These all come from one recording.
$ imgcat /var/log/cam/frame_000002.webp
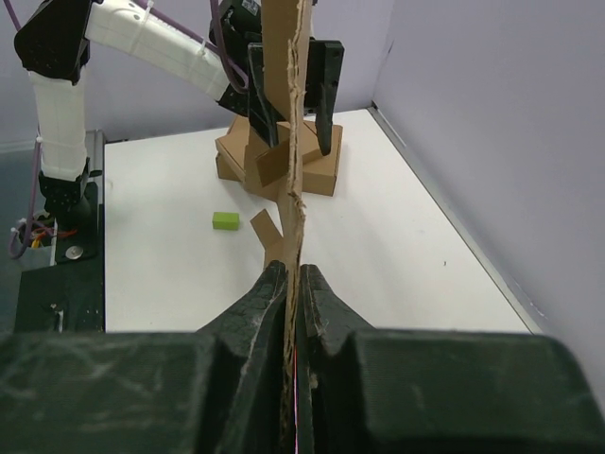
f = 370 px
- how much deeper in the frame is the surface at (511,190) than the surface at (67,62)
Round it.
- ~21 centimeters
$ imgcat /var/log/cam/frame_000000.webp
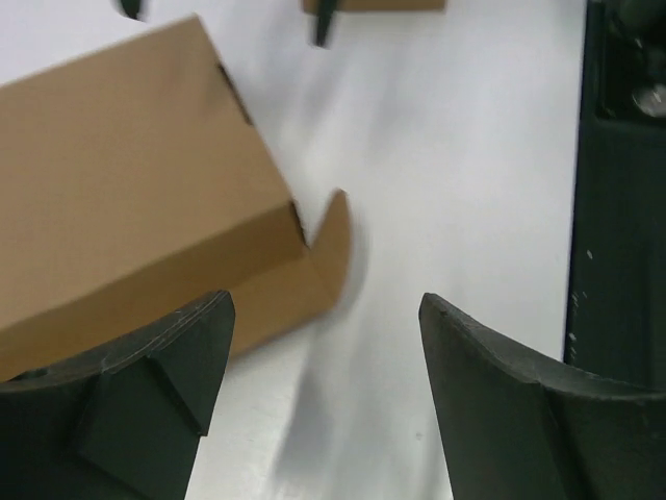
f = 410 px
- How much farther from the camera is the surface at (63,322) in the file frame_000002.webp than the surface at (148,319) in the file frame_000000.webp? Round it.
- 36 centimeters
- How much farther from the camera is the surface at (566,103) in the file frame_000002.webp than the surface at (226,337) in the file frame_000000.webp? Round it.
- 41 centimeters
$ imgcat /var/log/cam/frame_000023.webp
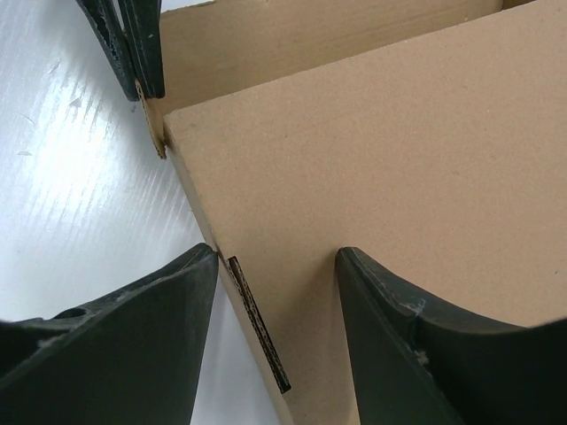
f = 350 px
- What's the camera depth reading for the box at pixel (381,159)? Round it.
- ~16 centimeters
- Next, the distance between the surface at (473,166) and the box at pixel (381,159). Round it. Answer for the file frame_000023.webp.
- ~5 centimeters
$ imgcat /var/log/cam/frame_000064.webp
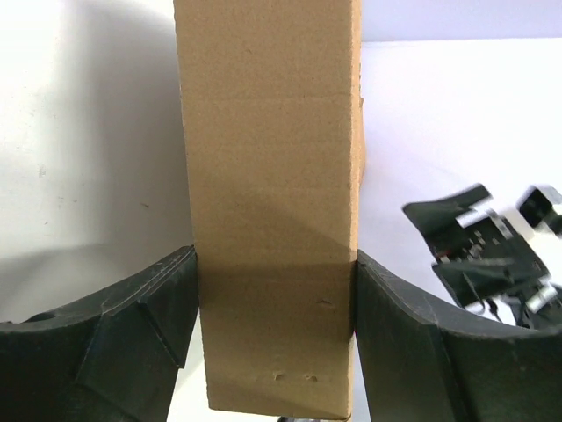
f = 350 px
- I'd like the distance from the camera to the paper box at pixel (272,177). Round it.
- ~12 centimeters
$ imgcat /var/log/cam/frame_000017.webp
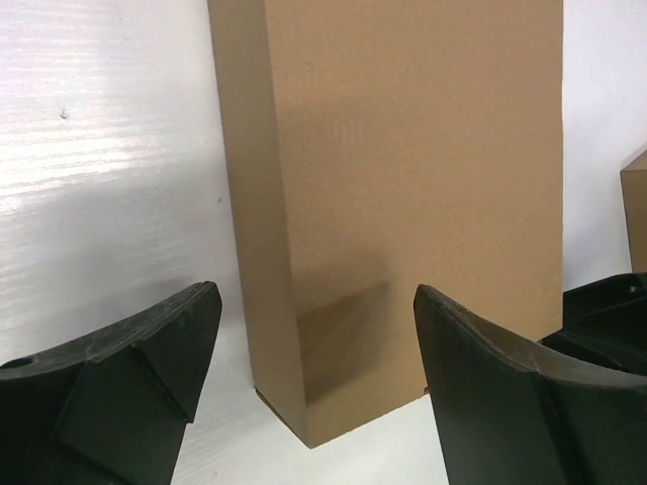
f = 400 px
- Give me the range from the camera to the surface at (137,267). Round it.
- ~17 centimeters
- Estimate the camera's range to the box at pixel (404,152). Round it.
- ~17 centimeters
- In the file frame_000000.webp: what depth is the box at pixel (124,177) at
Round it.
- ~24 centimeters
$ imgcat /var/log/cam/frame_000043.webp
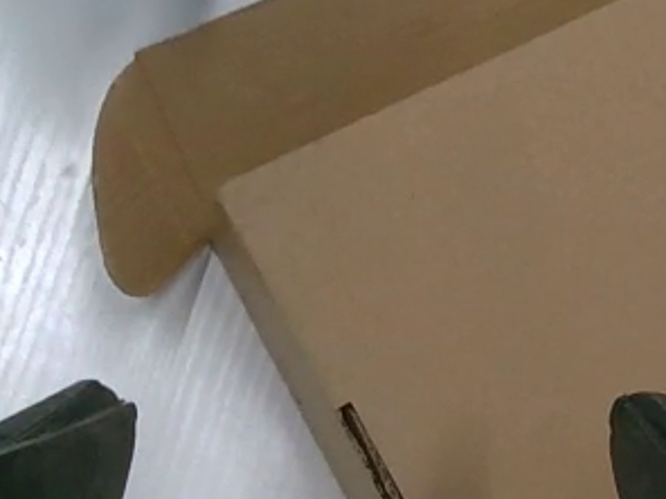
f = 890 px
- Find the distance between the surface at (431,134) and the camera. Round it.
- ~23 centimeters
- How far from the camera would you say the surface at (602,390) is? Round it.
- ~22 centimeters
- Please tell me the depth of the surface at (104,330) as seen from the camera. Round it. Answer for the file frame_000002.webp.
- ~60 centimeters
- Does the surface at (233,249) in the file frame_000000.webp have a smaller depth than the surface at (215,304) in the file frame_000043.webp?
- Yep
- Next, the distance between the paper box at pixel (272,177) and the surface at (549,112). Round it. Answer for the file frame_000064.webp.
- ~82 centimeters
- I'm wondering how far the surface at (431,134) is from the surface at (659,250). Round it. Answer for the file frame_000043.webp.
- ~7 centimeters
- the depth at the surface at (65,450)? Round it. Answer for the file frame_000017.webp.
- ~7 centimeters
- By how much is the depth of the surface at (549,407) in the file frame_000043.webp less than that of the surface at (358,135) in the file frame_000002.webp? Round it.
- 76 centimeters
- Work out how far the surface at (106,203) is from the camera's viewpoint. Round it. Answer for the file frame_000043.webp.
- ~24 centimeters
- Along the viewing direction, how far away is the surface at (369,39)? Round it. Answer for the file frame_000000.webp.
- ~36 centimeters
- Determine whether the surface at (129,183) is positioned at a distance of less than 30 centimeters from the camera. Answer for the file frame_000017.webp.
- Yep
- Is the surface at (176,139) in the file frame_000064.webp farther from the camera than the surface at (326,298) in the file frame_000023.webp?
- Yep
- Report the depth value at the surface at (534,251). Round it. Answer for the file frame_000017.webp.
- ~22 centimeters
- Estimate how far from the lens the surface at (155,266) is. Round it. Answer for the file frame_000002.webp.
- ~68 centimeters
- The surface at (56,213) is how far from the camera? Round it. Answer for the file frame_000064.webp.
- ~15 centimeters
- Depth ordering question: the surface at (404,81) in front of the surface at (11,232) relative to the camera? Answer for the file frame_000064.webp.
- Nope
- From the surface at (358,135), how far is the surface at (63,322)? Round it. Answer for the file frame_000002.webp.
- ~77 centimeters
